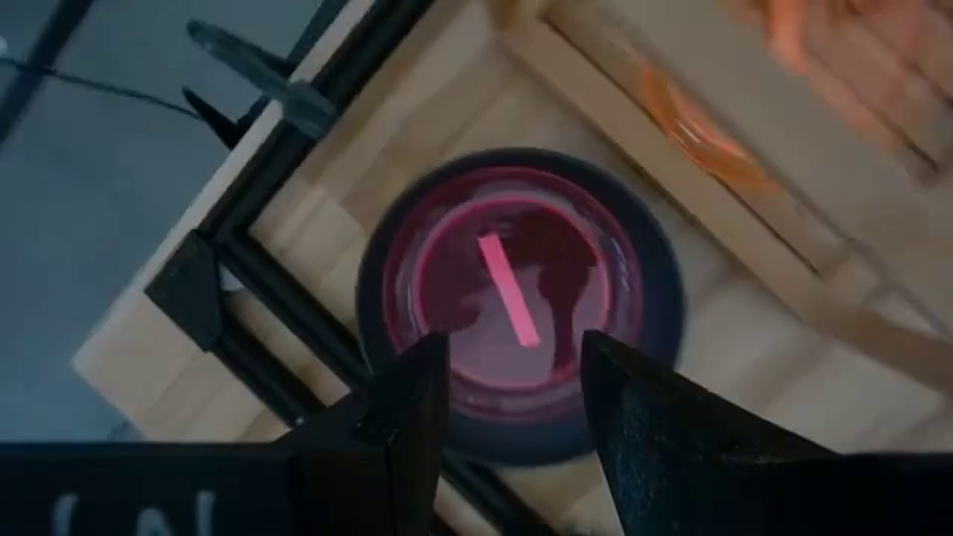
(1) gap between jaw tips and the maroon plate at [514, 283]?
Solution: About 19.7 centimeters
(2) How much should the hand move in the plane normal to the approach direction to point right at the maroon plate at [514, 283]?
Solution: 1.1 centimeters to the right, 5.5 centimeters down
